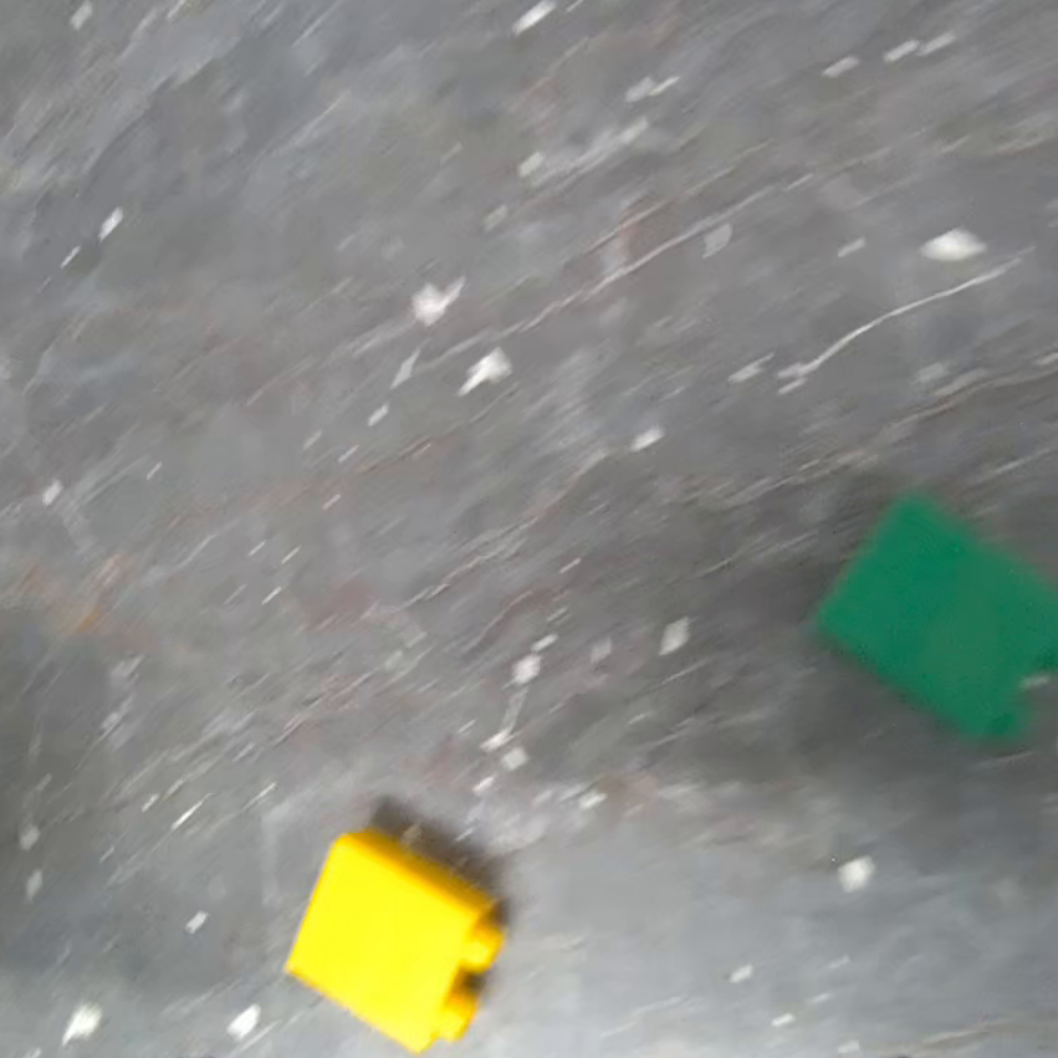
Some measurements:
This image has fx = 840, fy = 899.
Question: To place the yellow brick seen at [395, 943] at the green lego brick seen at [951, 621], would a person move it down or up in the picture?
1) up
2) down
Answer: 1) up

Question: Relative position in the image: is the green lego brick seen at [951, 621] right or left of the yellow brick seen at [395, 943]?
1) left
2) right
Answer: 2) right

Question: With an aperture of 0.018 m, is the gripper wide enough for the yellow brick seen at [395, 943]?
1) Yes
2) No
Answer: 2) No

